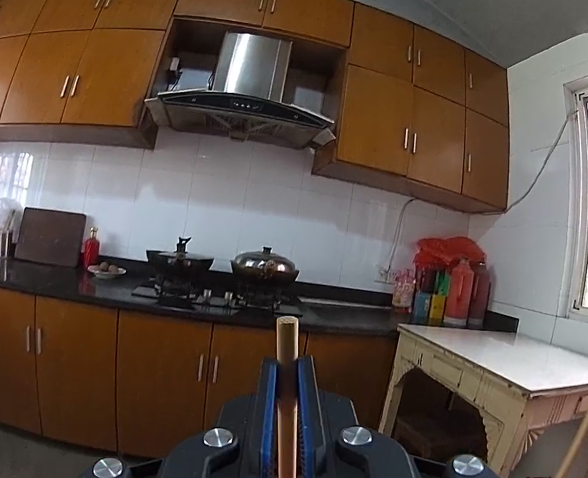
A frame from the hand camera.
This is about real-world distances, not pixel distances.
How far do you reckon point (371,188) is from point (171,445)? 1.72 metres
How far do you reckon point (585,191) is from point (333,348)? 1.51 metres
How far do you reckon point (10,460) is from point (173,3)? 2.23 metres
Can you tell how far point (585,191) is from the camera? 1.36 metres
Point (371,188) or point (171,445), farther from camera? Point (371,188)
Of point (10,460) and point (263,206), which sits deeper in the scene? Point (263,206)
